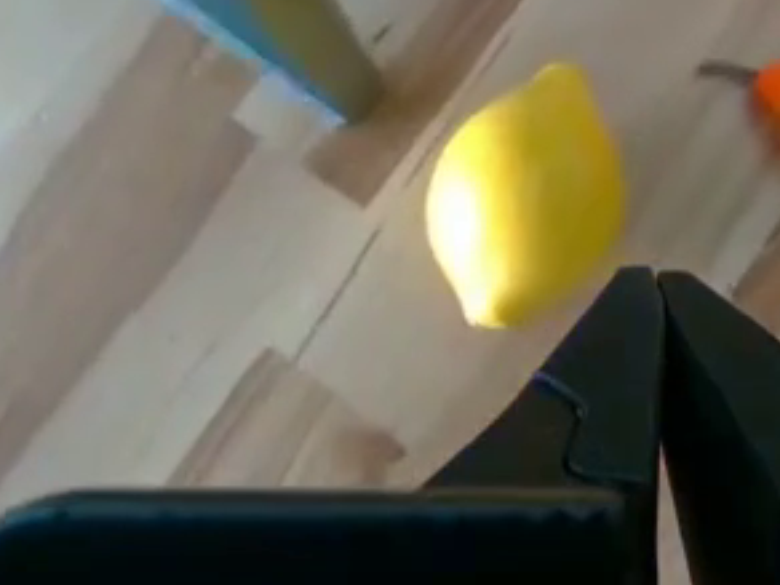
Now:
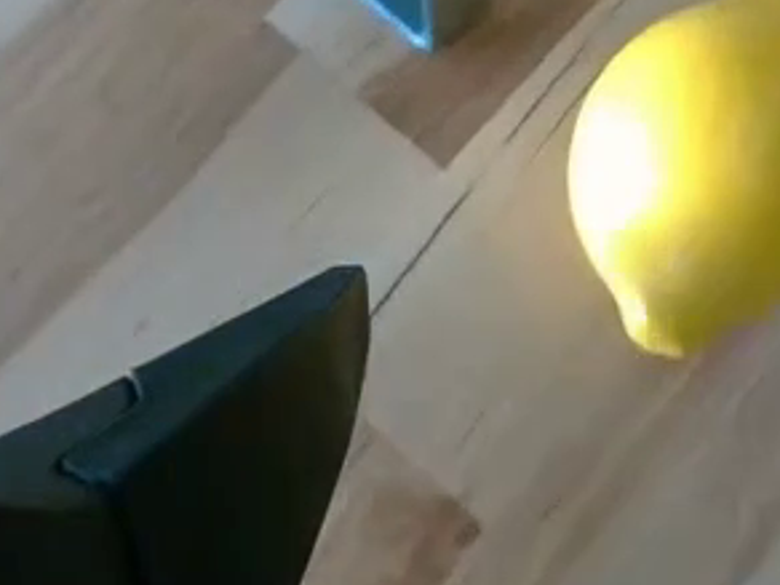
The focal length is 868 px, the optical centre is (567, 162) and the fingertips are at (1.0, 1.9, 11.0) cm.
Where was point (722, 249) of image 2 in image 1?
[520, 263]
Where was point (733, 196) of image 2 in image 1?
[521, 230]
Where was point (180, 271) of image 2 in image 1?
[193, 299]
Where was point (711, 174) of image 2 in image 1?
[505, 218]
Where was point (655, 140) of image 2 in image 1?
[472, 198]
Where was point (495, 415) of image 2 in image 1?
[409, 374]
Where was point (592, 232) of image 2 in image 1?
[442, 257]
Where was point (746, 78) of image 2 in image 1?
[529, 152]
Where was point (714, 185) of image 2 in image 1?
[508, 224]
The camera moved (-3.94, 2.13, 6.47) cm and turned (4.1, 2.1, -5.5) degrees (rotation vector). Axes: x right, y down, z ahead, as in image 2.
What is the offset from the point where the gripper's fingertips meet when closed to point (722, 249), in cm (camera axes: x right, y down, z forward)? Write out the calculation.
Same point in image 1: (520, 263)
Lens distortion: small
Without the rotation = (520, 263) rotated by (-4.1, -2.1, 5.5) degrees = (475, 320)
Shift in x = 475 − 722 = -247 px
Pixels from centre = 475 − 567 = -92 px
Depth = (focal length × move right − pixels from centre × move ahead) / shift = (868 × (-3.94) − (-92) × 6.47) / (-247) = (-3419.92 − (-595.24)) / (-247) = -2824.68 / (-247) = 11.4 cm
Right of the camera = (x − centre x) × depth / focal length = (722 − 567) × 11.4 / 868 = 2.0 cm
Down from the camera = (y − centre y) × depth / focal length = (249 − 162) × 11.4 / 868 = 1.1 cm
From the fingertips = (right, down, depth) − fingertips = (2.0, 1.1, 11.4) − (1.0, 1.9, 11.0) = (1.0, -0.8, 0.4) cm
Would the fingertips close on that exact spot? maybe
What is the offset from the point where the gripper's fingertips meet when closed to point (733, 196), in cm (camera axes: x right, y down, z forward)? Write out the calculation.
Same point in image 1: (521, 230)
Lens distortion: small
Without the rotation = (521, 230) rotated by (-4.1, -2.1, 5.5) degrees = (479, 287)
Shift in x = 479 − 733 = -254 px
Pixels from centre = 479 − 567 = -88 px
Depth = (focal length × move right − pixels from centre × move ahead) / shift = (868 × (-3.94) − (-88) × 6.47) / (-254) = (-3419.92 − (-569.36)) / (-254) = -2850.56 / (-254) = 11.2 cm
Right of the camera = (x − centre x) × depth / focal length = (733 − 567) × 11.2 / 868 = 2.1 cm
Down from the camera = (y − centre y) × depth / focal length = (196 − 162) × 11.2 / 868 = 0.4 cm
From the fingertips = (right, down, depth) − fingertips = (2.1, 0.4, 11.2) − (1.0, 1.9, 11.0) = (1.1, -1.5, 0.2) cm
Would the fingertips close on that exact spot? maybe
